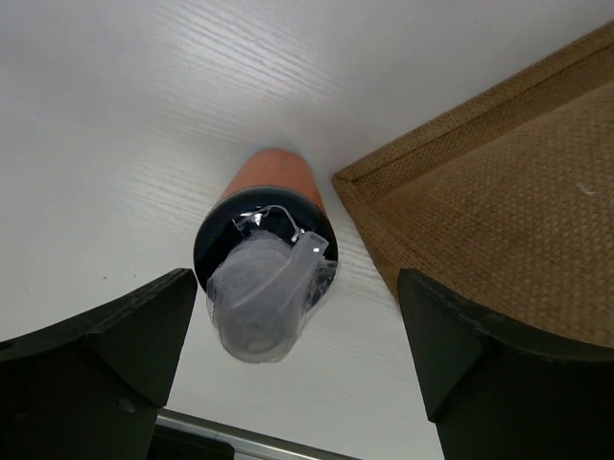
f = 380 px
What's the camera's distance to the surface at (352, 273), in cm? 29.2 cm.
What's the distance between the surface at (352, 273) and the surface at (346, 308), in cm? roughly 3.1 cm
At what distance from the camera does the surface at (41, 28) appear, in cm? About 22.5 cm.
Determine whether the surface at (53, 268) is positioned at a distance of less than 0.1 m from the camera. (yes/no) No
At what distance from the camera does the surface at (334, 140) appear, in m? It's roughly 0.257 m from the lens.
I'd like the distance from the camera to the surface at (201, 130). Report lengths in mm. The surface at (201, 130) sits about 249 mm away.
